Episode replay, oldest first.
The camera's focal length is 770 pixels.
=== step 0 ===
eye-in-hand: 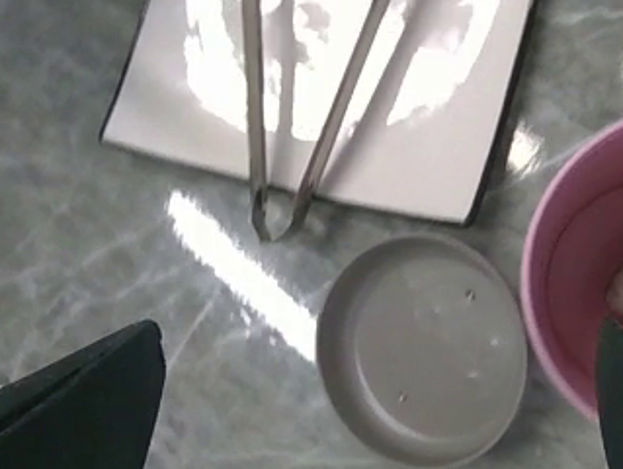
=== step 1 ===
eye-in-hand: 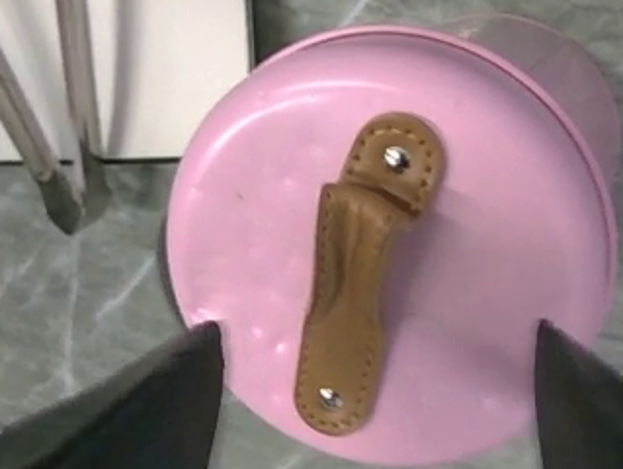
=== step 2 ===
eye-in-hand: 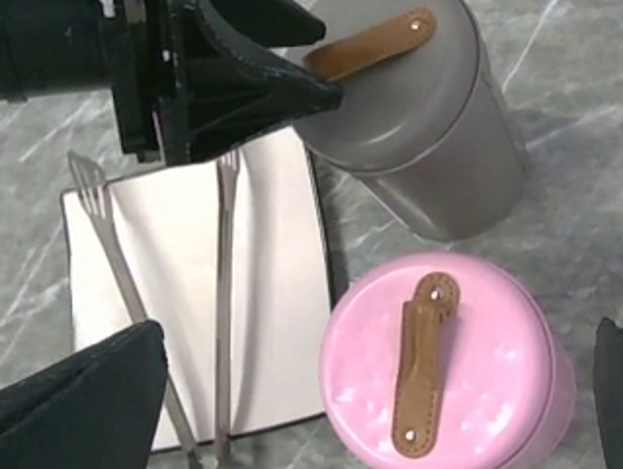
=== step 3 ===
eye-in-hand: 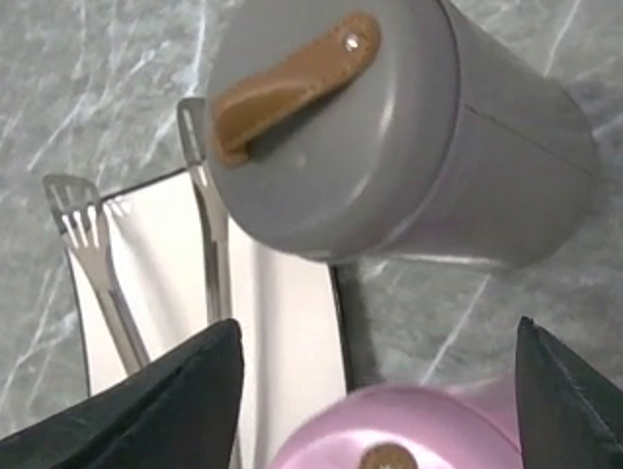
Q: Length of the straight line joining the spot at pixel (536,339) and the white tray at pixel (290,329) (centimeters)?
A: The white tray at pixel (290,329) lies at a distance from the spot at pixel (536,339) of about 32.8 cm.
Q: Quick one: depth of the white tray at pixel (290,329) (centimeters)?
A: Relative to the camera, the white tray at pixel (290,329) sits at a depth of 45.3 cm.
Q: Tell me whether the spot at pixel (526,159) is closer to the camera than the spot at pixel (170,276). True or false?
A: True
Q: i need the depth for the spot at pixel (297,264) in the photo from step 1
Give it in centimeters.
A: The range from the camera to the spot at pixel (297,264) in the photo from step 1 is 18.0 cm.
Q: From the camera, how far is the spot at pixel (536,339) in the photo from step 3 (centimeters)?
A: From where the picture was taken, the spot at pixel (536,339) in the photo from step 3 is about 13.0 cm away.
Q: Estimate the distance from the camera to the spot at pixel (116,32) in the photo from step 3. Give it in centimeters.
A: The depth at the spot at pixel (116,32) in the photo from step 3 is 58.2 cm.
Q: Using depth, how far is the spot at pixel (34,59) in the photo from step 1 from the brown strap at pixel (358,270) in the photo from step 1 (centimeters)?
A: A straight line from the spot at pixel (34,59) in the photo from step 1 to the brown strap at pixel (358,270) in the photo from step 1 would be 27.3 cm long.
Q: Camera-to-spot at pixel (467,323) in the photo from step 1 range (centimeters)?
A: The camera is separated from the spot at pixel (467,323) in the photo from step 1 by 16.9 cm.
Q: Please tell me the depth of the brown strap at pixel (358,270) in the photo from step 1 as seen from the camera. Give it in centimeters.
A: The brown strap at pixel (358,270) in the photo from step 1 lies at roughly 16.2 cm from the camera.
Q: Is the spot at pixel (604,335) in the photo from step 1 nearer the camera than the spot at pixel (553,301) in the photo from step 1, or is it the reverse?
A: The nearer to the camera, of the spot at pixel (604,335) in the photo from step 1 and the spot at pixel (553,301) in the photo from step 1, is the spot at pixel (553,301) in the photo from step 1.
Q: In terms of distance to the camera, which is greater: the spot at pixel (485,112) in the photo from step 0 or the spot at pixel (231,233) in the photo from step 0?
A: Of the spot at pixel (485,112) in the photo from step 0 and the spot at pixel (231,233) in the photo from step 0, the one sitting further away is the spot at pixel (231,233) in the photo from step 0.
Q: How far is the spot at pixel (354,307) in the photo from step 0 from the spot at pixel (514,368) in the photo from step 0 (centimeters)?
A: Taking depth into account, the spot at pixel (354,307) in the photo from step 0 and the spot at pixel (514,368) in the photo from step 0 are 9.0 cm apart.
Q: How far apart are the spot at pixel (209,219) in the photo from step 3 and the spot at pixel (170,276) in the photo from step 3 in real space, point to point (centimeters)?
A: A straight line from the spot at pixel (209,219) in the photo from step 3 to the spot at pixel (170,276) in the photo from step 3 would be 7.4 cm long.
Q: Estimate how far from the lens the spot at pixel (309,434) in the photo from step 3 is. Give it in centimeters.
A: The depth at the spot at pixel (309,434) in the photo from step 3 is 25.8 cm.
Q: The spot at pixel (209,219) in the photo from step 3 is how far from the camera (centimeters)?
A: The estimated depth of the spot at pixel (209,219) in the photo from step 3 from the camera is 46.0 cm.
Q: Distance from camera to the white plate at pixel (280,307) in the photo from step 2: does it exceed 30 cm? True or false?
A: True
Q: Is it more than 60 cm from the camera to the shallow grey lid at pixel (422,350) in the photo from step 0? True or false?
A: False
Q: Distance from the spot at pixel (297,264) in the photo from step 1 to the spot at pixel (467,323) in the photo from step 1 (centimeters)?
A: The 3D distance between the spot at pixel (467,323) in the photo from step 1 and the spot at pixel (297,264) in the photo from step 1 comes to 4.1 cm.
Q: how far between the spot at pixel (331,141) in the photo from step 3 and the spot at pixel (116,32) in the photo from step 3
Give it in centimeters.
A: Taking depth into account, the spot at pixel (331,141) in the photo from step 3 and the spot at pixel (116,32) in the photo from step 3 are 38.4 cm apart.
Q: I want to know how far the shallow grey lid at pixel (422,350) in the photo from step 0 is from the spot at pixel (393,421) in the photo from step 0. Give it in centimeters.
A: The shallow grey lid at pixel (422,350) in the photo from step 0 and the spot at pixel (393,421) in the photo from step 0 are 3.9 cm apart.
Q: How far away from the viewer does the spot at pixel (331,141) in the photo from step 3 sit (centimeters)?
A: The spot at pixel (331,141) in the photo from step 3 has a depth from the camera of 24.8 cm.
